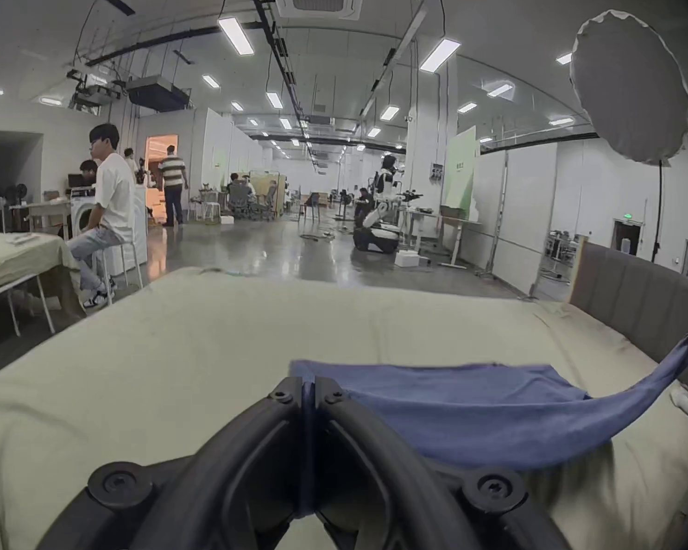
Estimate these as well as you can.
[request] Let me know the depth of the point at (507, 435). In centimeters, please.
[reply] Around 33.5 centimeters.
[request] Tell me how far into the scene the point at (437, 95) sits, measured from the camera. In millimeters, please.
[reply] About 5257 millimeters from the camera.
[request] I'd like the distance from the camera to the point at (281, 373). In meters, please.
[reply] Its depth is about 0.469 meters.
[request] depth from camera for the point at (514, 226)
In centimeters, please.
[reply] That's 294.7 centimeters.
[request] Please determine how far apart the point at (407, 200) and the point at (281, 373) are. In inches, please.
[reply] It's about 153.8 inches.
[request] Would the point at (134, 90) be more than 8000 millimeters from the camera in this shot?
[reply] No
